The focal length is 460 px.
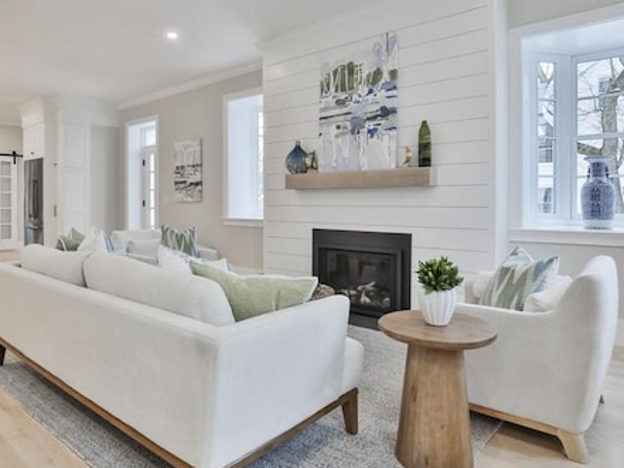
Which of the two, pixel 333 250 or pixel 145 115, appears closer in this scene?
pixel 333 250

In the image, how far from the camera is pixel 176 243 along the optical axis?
4.88m

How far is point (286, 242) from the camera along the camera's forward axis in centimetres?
472

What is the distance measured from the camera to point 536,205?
398 centimetres

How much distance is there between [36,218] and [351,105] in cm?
596

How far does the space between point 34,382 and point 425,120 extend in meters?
3.34

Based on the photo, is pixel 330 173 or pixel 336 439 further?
pixel 330 173

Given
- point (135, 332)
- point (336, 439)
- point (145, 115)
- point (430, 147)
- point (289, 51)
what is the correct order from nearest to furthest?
point (135, 332)
point (336, 439)
point (430, 147)
point (289, 51)
point (145, 115)

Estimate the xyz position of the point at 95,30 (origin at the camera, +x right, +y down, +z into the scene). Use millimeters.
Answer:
(-2105, -1984, 4205)

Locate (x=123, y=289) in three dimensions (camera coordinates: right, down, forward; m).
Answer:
(-0.85, 0.25, 1.98)

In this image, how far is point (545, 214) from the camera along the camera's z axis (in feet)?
13.2

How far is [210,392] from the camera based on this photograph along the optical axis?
4.76ft

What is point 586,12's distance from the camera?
11.7ft

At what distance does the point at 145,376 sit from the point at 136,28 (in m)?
3.75

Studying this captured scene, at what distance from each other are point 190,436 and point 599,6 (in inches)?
156

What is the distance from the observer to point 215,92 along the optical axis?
5.93 metres

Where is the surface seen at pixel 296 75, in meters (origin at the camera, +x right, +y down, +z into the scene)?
(-0.16, -1.57, 4.51)

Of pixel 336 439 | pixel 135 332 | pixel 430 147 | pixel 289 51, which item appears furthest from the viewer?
pixel 289 51

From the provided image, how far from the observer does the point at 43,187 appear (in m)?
7.00

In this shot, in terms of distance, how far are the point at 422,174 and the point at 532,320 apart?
1773 millimetres

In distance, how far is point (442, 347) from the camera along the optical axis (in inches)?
71.1

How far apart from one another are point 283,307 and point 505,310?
1088 mm
